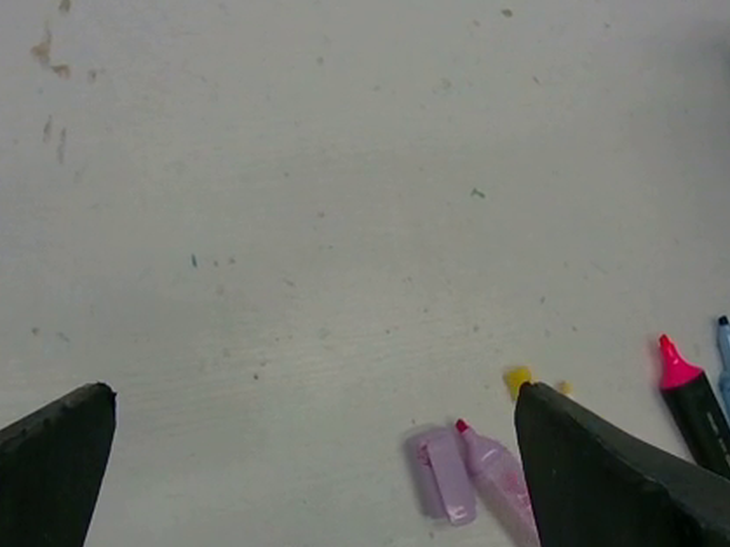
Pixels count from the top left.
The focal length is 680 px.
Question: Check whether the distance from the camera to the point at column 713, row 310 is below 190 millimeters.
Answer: No.

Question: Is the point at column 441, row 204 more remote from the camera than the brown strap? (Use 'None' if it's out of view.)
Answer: None

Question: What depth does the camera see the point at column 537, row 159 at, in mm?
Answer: 397 millimeters.

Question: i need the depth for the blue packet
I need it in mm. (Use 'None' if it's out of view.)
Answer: None

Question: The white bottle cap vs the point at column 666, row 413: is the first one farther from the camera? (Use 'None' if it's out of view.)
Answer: None

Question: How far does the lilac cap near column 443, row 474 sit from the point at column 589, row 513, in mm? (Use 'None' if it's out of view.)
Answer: 218 millimeters.

